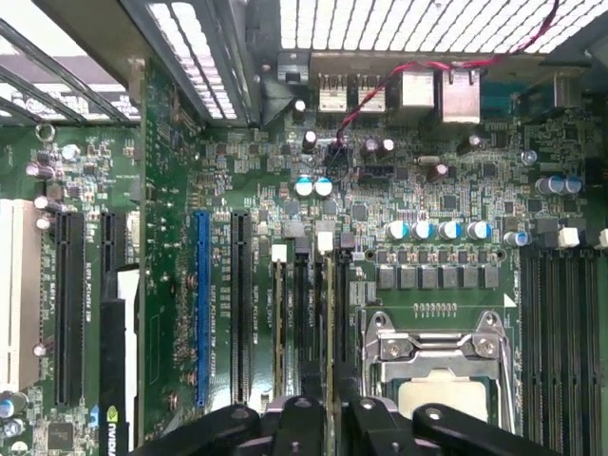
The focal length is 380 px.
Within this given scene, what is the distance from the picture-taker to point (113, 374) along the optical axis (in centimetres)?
11.3

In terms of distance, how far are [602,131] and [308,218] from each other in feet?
0.528

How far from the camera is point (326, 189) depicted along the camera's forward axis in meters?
0.178

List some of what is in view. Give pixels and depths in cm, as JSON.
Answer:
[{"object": "processor socket", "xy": [442, 375], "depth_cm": 18.0}]

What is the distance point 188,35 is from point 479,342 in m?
0.179

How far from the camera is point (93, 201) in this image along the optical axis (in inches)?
7.22

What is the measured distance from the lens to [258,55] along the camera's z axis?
15.3 centimetres

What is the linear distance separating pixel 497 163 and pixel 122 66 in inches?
6.86

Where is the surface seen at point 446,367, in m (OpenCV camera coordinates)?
(0.069, 0.064, 0.180)

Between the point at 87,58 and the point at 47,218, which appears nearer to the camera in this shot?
the point at 87,58

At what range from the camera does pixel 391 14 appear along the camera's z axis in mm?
128

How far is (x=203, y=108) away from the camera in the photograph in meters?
0.161

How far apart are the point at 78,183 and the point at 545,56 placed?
0.723 feet

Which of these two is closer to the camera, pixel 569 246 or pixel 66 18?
pixel 66 18

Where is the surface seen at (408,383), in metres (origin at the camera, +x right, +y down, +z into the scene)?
(0.051, 0.072, 0.179)

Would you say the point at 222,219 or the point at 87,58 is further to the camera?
the point at 222,219

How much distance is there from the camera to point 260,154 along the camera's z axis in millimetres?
187

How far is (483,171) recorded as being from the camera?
0.191 metres
